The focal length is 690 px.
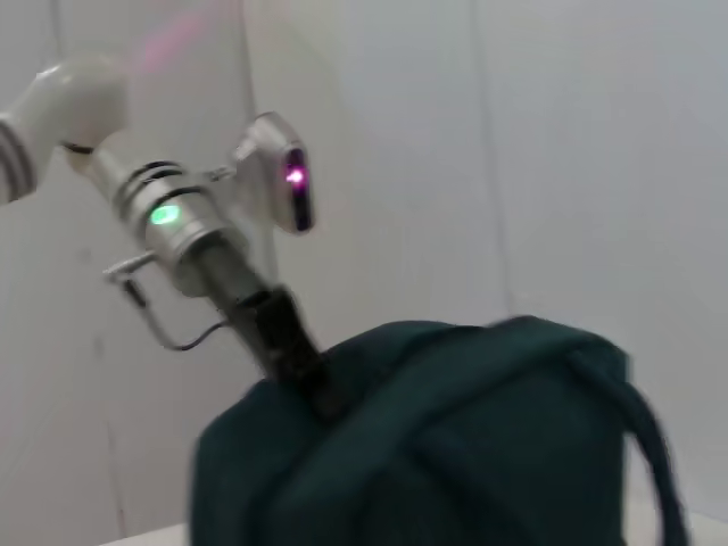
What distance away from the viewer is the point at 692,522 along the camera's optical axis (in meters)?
0.622

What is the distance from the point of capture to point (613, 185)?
656mm

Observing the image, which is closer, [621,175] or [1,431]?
[621,175]

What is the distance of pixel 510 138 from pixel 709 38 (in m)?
0.249

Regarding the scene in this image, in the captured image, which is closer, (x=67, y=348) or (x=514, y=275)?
(x=514, y=275)

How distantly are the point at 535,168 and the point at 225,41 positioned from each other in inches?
37.91

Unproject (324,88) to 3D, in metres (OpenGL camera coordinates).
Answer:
(-0.078, 0.315, -1.158)

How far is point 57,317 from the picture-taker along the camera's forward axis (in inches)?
54.90

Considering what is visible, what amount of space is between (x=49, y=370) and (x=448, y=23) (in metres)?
1.048

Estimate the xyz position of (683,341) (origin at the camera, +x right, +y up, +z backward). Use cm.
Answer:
(27.7, -5.9, -61.7)

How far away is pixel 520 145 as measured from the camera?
75.7cm

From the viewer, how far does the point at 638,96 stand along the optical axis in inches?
24.32

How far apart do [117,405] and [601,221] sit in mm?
1116

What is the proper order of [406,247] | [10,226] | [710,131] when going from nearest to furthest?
[710,131] → [406,247] → [10,226]

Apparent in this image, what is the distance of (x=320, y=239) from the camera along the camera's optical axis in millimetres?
1268

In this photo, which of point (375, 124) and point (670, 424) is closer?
point (670, 424)

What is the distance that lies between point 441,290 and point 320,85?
17.83 inches

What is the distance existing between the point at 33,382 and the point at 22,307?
0.497 ft

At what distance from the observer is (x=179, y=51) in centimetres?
145.2

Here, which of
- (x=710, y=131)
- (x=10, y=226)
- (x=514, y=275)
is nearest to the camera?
(x=710, y=131)

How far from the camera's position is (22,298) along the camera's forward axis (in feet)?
4.506

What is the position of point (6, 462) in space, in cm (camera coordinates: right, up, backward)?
(-72.3, -36.9, -137.5)

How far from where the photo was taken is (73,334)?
55.30 inches
